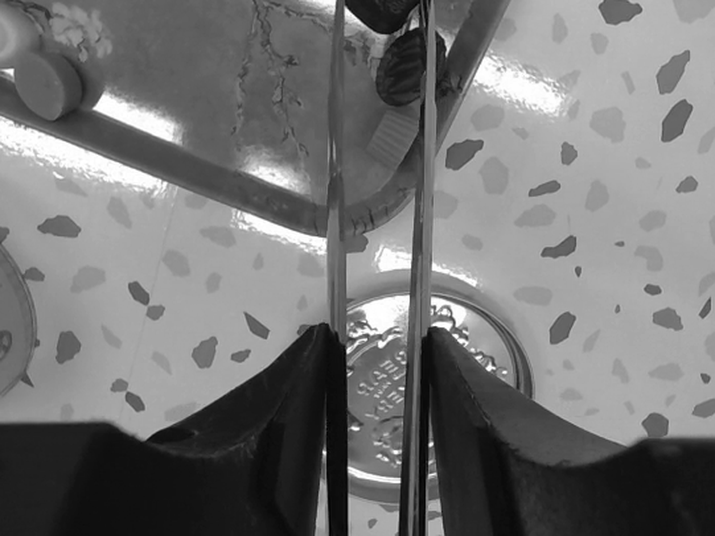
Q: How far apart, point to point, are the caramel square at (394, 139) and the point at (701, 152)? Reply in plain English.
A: Somewhere around 15.8 cm.
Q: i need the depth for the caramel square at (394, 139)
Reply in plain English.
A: 22.5 cm or so.
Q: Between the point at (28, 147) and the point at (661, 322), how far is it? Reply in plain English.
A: I'd say 33.6 cm.
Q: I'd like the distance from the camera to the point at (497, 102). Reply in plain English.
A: About 24.1 cm.
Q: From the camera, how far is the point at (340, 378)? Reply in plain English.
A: The camera is 13.7 cm from the point at (340, 378).
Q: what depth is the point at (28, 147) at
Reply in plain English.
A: 24.4 cm or so.
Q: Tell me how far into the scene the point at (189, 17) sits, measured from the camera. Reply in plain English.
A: It's 22.1 cm away.
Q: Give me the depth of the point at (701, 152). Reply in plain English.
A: Roughly 25.0 cm from the viewpoint.
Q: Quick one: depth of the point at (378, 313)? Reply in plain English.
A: Close to 27.6 cm.
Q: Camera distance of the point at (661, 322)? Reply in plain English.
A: About 28.3 cm from the camera.
